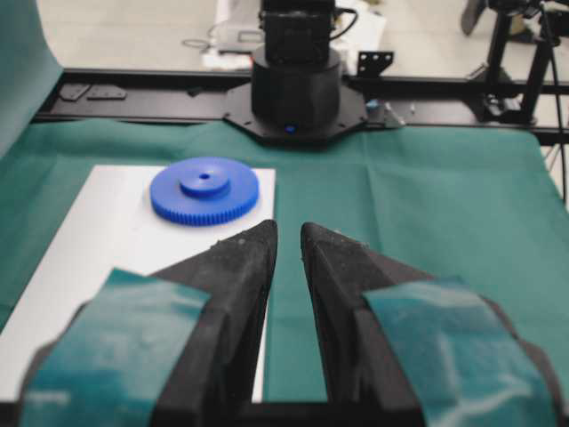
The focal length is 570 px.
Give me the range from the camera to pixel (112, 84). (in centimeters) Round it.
approximately 79 cm
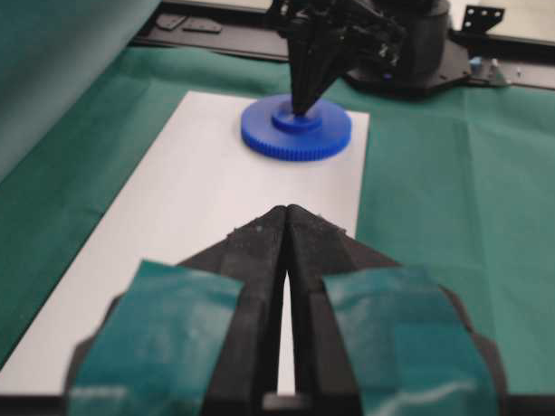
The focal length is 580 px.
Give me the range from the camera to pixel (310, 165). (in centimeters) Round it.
approximately 51 cm
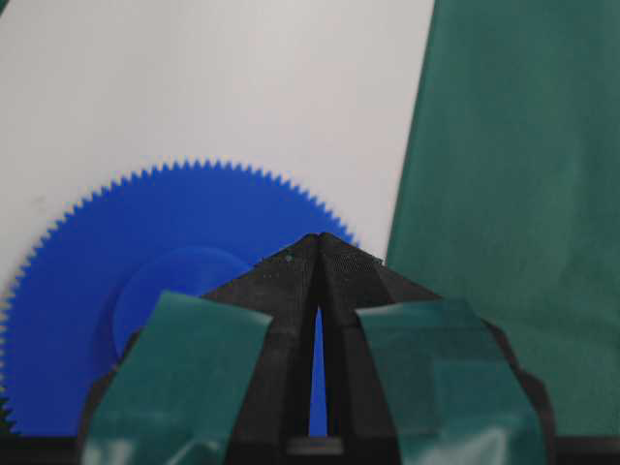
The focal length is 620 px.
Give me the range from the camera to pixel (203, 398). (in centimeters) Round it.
approximately 7 cm
